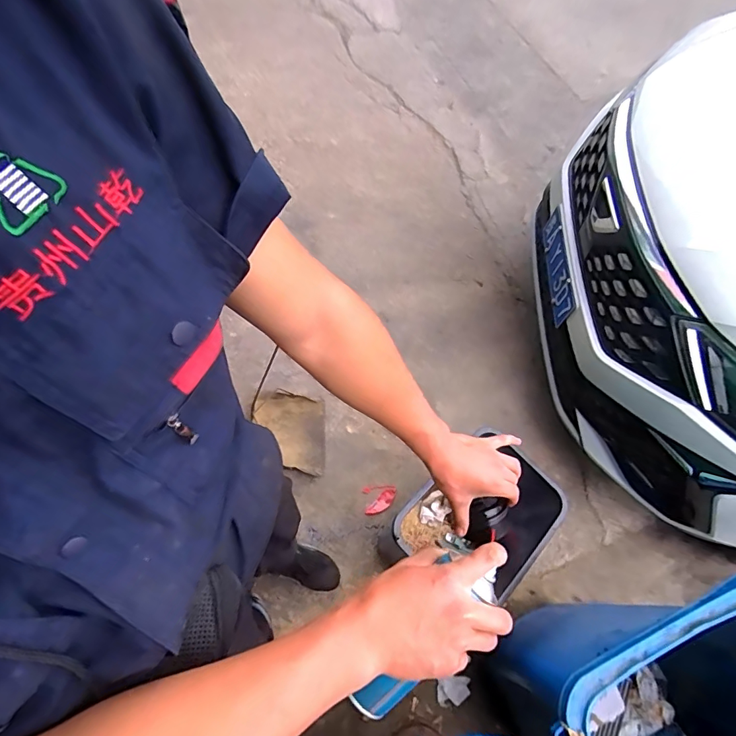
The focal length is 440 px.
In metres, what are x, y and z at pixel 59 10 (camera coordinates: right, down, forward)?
(-0.127, -0.147, 0.179)

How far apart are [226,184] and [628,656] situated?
932 millimetres

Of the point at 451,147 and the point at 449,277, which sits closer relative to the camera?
the point at 449,277

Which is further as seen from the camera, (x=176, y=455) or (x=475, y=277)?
(x=475, y=277)

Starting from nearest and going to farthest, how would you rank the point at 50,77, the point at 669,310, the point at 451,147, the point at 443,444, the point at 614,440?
1. the point at 50,77
2. the point at 443,444
3. the point at 669,310
4. the point at 614,440
5. the point at 451,147

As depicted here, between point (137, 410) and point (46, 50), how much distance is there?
16.3 centimetres

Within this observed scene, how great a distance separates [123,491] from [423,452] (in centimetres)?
36.6

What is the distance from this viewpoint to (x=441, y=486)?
1.895 ft

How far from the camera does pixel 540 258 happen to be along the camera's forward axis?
5.515 ft

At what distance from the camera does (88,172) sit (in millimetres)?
197

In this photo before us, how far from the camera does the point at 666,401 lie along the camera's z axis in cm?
113.6

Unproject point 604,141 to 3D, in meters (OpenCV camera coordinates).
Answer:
(0.779, -0.747, 1.433)

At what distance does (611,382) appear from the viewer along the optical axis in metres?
1.289

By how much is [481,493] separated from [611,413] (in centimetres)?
96.9

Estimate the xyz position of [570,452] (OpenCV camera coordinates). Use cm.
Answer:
(76.7, 32.1, 164.9)

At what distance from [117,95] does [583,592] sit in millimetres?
1863

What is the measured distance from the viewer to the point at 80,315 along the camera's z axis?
20.0 cm

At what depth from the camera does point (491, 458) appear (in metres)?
0.590

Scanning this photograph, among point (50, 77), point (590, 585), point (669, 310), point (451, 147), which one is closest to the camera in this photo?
point (50, 77)

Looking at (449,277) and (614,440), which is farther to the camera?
(449,277)

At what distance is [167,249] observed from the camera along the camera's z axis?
0.233m

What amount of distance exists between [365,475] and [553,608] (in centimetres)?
74.9

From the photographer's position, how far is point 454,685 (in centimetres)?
142.7
